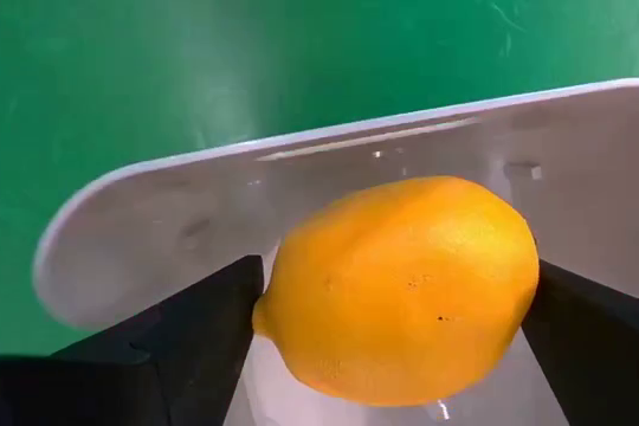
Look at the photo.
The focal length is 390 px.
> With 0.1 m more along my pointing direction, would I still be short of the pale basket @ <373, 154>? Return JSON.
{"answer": false}
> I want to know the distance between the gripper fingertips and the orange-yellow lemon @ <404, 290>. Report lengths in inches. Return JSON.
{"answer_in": 1.1}
